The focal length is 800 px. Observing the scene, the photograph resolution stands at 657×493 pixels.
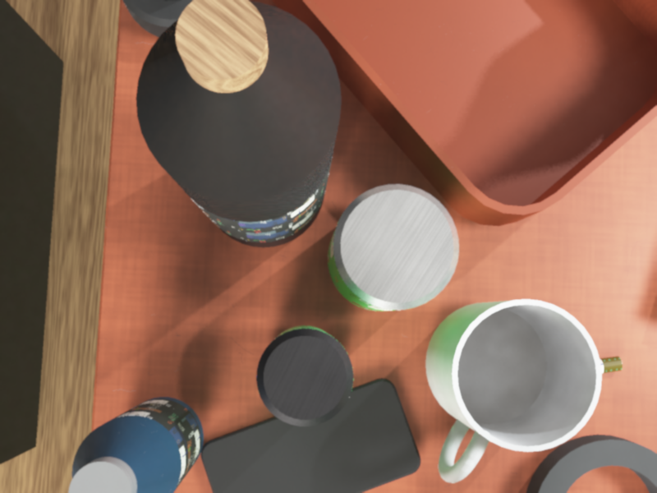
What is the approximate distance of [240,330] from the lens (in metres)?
0.565

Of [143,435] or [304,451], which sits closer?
[143,435]

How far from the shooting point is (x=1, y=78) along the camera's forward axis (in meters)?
1.219

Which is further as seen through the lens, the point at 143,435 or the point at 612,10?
the point at 612,10

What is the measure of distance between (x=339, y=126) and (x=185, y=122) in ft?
0.930

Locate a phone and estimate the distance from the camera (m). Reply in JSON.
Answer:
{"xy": [320, 451], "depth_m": 0.551}

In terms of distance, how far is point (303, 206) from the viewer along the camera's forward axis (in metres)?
0.429

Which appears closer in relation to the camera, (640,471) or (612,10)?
(640,471)

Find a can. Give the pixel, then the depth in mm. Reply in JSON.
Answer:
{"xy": [392, 249], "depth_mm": 463}

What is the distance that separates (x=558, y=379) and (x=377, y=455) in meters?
0.134

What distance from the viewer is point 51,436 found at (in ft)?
4.797

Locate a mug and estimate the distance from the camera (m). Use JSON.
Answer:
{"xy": [511, 379], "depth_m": 0.564}

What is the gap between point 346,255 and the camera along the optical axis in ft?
1.514

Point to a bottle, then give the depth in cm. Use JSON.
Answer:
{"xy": [243, 117], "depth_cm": 29.6}

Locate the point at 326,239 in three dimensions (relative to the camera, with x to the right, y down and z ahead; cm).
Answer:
(-0.1, -0.5, 57.2)

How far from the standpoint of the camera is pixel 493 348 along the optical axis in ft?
1.856

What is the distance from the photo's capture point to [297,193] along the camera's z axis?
1.217ft

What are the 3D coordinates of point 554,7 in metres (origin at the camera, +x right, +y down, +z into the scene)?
(0.167, -0.177, 0.590)

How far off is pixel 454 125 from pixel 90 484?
1.146ft

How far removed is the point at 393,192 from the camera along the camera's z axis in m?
0.465

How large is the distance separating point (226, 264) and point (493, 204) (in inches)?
7.56
